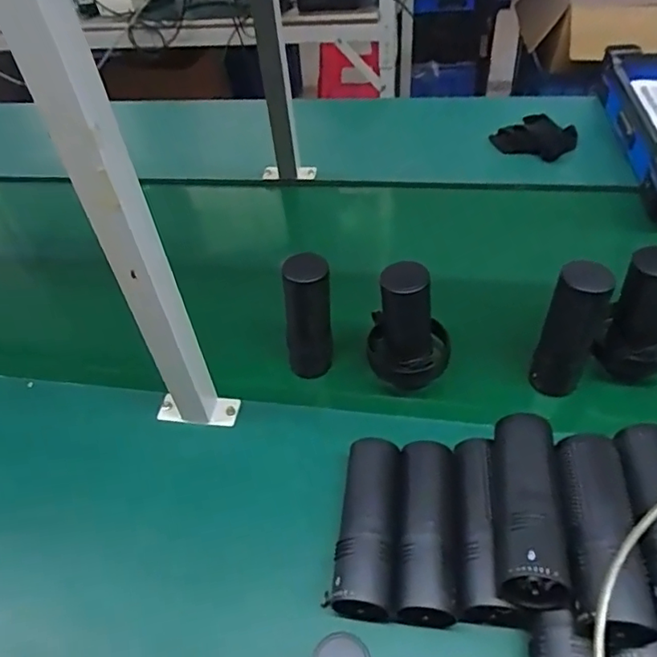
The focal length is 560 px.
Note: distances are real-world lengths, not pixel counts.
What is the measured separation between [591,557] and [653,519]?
0.186 ft

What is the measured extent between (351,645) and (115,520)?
30.6 cm

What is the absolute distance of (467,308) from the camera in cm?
89.1

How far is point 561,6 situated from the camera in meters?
2.115

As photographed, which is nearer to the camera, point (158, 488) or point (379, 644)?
point (379, 644)

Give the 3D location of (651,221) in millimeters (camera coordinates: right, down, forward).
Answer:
(523, -174, 932)

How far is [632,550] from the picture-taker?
455mm

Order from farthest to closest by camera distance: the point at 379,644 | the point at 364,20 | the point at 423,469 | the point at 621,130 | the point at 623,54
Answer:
the point at 364,20 > the point at 623,54 > the point at 621,130 > the point at 423,469 > the point at 379,644

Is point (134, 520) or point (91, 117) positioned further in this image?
point (134, 520)

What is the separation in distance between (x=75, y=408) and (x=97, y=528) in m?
0.163

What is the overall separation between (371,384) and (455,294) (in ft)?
0.786

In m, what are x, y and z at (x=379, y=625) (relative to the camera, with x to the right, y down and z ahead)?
(0.046, 0.272, 0.525)

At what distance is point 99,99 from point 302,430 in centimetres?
42.1

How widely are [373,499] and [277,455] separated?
0.496 ft

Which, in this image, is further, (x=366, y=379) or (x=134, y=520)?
(x=366, y=379)

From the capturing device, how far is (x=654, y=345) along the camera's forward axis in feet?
2.198

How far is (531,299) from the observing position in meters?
0.845

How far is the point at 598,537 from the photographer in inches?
18.32

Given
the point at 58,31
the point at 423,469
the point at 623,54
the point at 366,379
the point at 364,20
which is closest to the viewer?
the point at 58,31

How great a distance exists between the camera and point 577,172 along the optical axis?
1005 millimetres

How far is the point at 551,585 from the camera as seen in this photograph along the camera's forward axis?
47.1cm

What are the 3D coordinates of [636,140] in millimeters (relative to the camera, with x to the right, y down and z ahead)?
(540, -330, 1006)

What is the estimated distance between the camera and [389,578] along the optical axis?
1.659 feet
